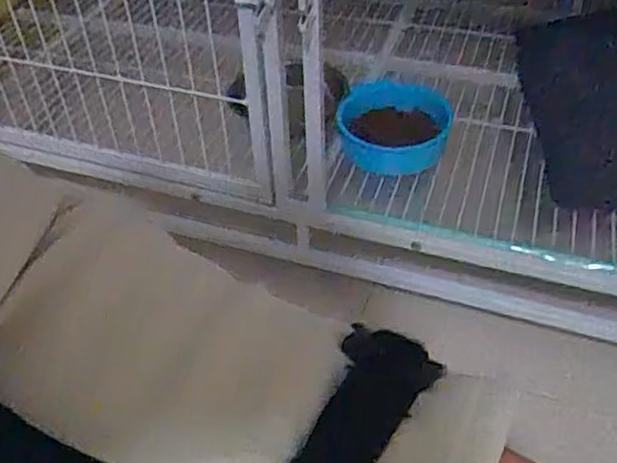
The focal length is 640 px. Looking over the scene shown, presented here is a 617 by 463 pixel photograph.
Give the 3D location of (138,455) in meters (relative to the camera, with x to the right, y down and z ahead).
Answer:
(-0.065, 0.086, 0.245)

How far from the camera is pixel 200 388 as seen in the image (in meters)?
0.24

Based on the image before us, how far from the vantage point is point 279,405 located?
0.755ft

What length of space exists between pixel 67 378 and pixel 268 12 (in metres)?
0.39

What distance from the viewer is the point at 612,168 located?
106.2 cm

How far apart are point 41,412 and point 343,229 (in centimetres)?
47.5

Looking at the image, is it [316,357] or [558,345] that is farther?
[558,345]

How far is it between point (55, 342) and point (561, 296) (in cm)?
55.5

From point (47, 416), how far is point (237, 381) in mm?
86

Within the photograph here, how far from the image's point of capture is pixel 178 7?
60.5cm

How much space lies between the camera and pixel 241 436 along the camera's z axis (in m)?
0.23

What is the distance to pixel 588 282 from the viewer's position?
2.130 ft

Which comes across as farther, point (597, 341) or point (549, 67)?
point (549, 67)

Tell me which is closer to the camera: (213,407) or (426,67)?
(213,407)

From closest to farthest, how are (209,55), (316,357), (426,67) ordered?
(316,357)
(209,55)
(426,67)

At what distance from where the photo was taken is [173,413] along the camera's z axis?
0.24 metres

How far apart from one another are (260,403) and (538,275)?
1.614ft

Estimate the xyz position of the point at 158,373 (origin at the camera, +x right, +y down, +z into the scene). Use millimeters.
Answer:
(-56, 53, 238)

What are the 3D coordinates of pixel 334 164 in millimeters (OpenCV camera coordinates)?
(30, -79, 759)

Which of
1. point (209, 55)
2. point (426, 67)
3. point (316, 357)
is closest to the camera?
point (316, 357)

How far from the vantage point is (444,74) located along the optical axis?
36.54 inches

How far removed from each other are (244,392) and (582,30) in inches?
35.34

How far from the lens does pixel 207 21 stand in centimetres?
60.2
